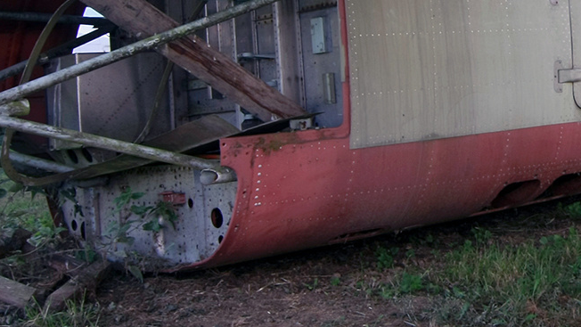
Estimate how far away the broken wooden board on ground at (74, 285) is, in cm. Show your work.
Edge pixels: (44, 305), (110, 267)
Real size ≈ 38.2 cm
Apparent size = √((110 - 44)² + (305 - 267)²) = 76 px
Focal length ≈ 880 px
Depth = focal length × real size / apparent size = 880 × 38.2 / 76 = 442.3 cm
